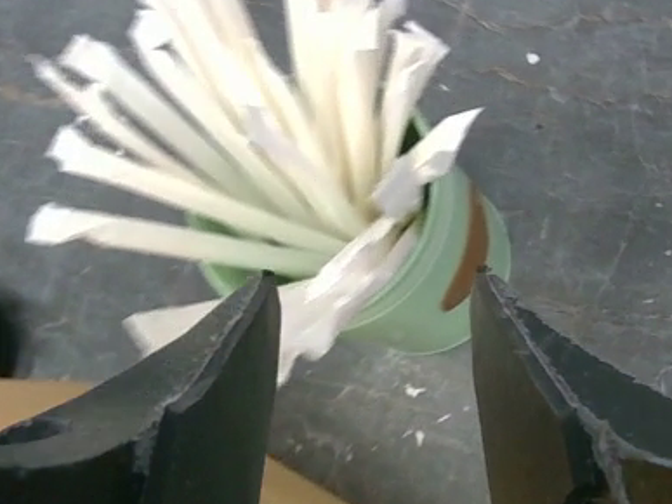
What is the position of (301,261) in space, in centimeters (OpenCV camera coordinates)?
(-1.3, 0.4, 30.4)

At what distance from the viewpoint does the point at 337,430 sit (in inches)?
17.08

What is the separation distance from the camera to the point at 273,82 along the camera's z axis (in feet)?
0.825

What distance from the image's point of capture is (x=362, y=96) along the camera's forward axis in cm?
24.0

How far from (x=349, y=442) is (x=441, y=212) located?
0.639ft

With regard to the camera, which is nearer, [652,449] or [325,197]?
[652,449]

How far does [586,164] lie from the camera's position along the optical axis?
0.408m

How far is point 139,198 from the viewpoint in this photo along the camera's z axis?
0.520 m

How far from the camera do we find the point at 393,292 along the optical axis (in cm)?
28.0

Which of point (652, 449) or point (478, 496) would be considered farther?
point (478, 496)

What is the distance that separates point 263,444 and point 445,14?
15.02 inches

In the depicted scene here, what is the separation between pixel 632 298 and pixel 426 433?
0.435ft

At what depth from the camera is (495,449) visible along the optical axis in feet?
0.403

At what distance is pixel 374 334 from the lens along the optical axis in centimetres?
33.1

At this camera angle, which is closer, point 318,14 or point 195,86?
point 318,14

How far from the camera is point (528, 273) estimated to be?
16.09 inches

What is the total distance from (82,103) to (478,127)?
0.241m

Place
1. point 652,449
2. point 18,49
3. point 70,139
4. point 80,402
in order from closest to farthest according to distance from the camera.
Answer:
point 652,449
point 80,402
point 70,139
point 18,49

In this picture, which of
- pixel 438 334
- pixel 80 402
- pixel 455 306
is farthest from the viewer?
pixel 438 334

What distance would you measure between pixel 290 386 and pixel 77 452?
39.0 centimetres

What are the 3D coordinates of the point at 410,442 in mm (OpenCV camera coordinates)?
(42, 104, 417)

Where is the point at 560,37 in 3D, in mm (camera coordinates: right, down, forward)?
(132, -126, 427)
